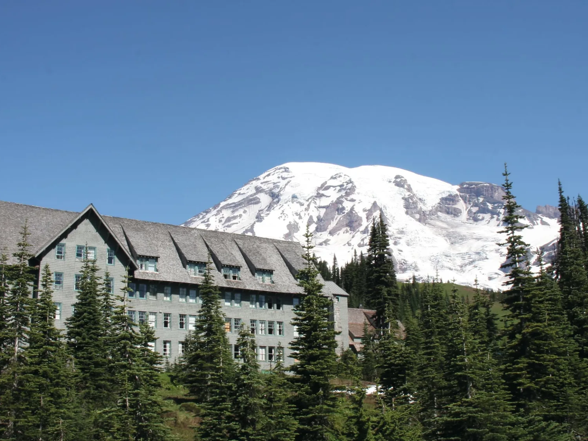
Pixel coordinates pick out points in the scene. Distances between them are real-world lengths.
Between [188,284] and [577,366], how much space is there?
4024 cm

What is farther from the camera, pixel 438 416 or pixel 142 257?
pixel 142 257

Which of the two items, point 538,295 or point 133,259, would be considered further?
point 133,259

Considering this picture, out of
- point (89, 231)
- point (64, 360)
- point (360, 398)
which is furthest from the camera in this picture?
point (89, 231)

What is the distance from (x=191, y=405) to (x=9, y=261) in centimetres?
2216

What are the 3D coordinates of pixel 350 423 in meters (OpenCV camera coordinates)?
(3.01, 10.80, 37.54)

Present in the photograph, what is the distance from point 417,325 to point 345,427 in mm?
41667

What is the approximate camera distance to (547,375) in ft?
150

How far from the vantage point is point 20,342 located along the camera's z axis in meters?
41.0

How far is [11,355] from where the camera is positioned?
39.7 meters

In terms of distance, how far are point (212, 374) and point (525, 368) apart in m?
20.2

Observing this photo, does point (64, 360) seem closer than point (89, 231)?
Yes

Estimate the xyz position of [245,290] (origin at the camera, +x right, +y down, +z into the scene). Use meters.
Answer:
(-5.37, 7.75, 78.37)

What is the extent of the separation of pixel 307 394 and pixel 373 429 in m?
4.05

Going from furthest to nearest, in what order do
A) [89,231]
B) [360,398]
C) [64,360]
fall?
[89,231], [64,360], [360,398]

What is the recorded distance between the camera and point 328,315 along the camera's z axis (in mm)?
42013

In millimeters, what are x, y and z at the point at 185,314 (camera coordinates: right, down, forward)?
(-11454, 9966, 74927)

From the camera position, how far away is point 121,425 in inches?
1417

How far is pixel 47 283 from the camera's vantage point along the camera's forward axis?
5020cm

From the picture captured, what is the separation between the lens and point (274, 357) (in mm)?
78337

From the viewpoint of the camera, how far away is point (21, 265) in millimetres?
41971

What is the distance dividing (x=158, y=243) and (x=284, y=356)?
18633mm

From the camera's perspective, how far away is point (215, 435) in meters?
36.9
